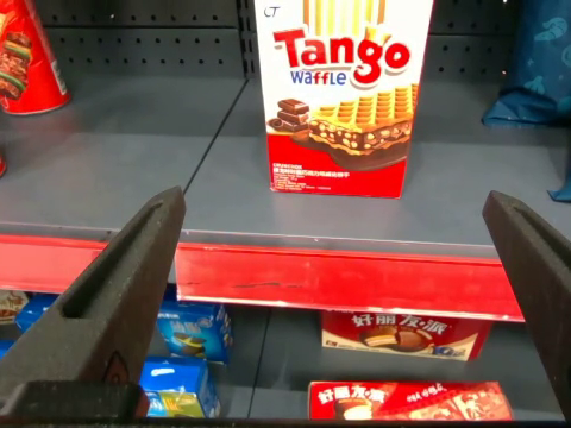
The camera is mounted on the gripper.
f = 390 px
Query: Range to the surface at [460, 274]? Use a full sentence.
Result: Seen from the camera, the surface at [460, 274] lies at a depth of 24.8 cm.
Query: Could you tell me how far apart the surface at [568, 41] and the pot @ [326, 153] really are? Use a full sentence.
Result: I can't see the pot here.
Query: What's the distance between the surface at [380, 138] and the Tango waffle box @ [340, 96]? Reply in plain English.
Result: Straight-line distance, the surface at [380, 138] to the Tango waffle box @ [340, 96]: 4.5 cm.
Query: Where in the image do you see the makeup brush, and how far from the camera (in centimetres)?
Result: No makeup brush in view, so I can't say.
